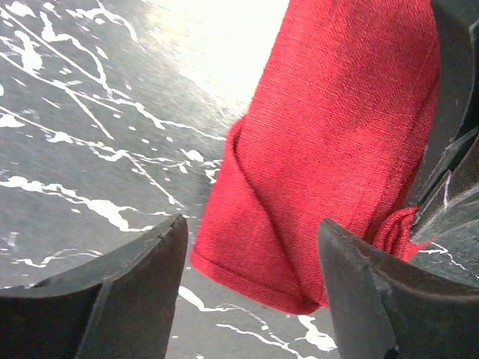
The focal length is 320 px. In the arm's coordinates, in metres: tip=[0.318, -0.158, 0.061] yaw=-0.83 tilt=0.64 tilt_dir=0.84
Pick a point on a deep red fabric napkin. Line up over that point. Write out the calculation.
Deep red fabric napkin: pixel (326, 140)
Where the gripper would land: (254, 204)
Offset right in the picture ≈ 0.037 m
Offset up in the picture ≈ 0.034 m
Picture right, in the arm's axes = (cos(yaw), sin(yaw)) = (cos(-0.83), sin(-0.83)) = (0.675, -0.738)
Picture up, in the arm's axes = (-sin(yaw), cos(yaw)) = (0.738, 0.675)
Move = offset right × picture right + offset up × picture up = 0.037 × (0.675, -0.738) + 0.034 × (0.738, 0.675) = (0.050, -0.004) m
New position = tip + move = (0.318, -0.158) + (0.050, -0.004) = (0.368, -0.162) m
Distance to move = √(0.050² + (-0.004)²) = 0.050 m
Lined up to begin with (within 0.02 m)? 0.050 ≥ 0.02, so no
